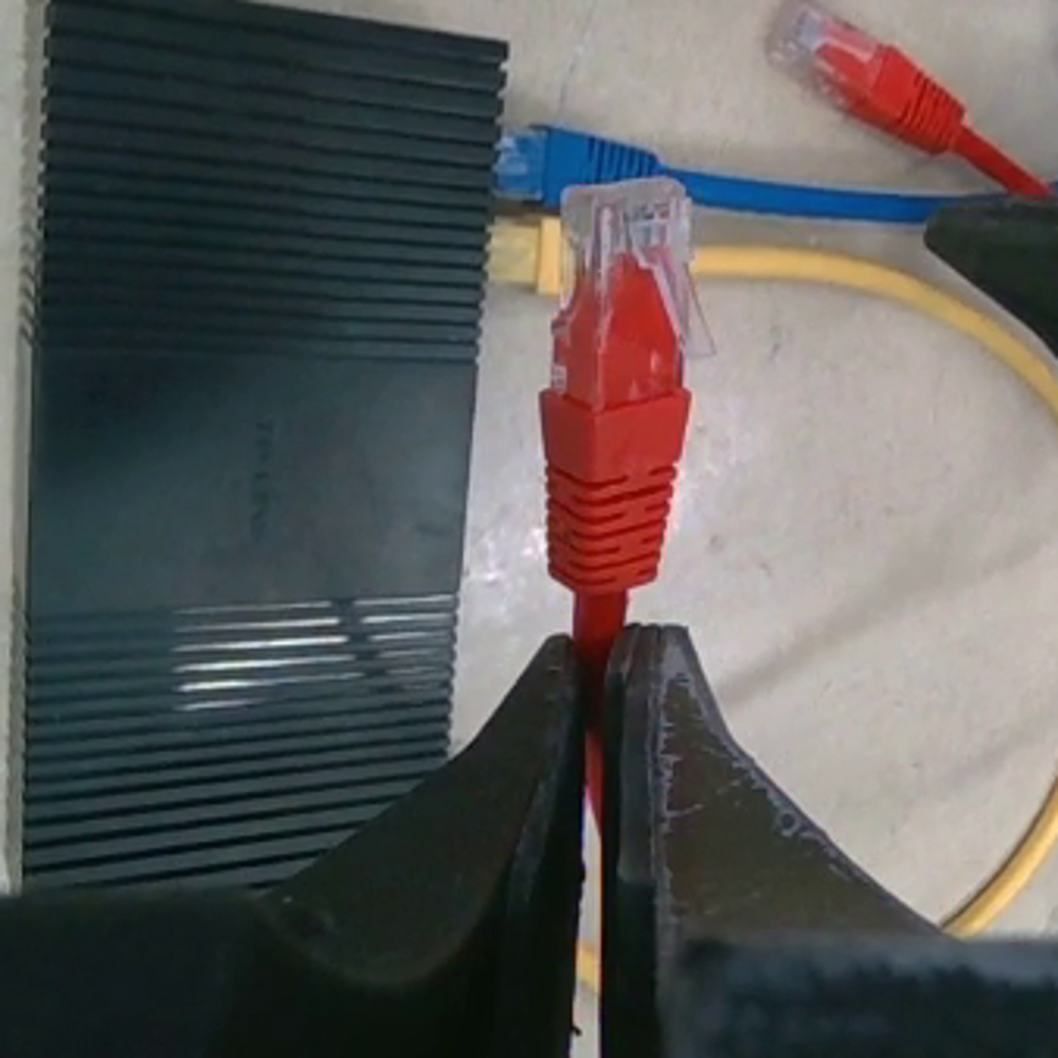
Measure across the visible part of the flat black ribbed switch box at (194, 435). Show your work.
Physical size ≈ 6.5 cm
Edge pixels: (28, 428), (472, 448)
Size in pixels = √((472 - 28)² + (448 - 428)²) = 444 px
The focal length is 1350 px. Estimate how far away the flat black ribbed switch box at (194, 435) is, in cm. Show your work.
Distance = focal length · physical size / size in pixels = 1350 · 6.5 / 444 = 19.8 cm
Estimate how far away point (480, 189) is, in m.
0.21
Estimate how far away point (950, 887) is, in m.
0.33
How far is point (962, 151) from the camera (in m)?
0.28
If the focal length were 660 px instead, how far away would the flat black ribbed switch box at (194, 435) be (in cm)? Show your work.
Distance = focal length · physical size / size in pixels = 660 · 6.5 / 444 = 9.7 cm
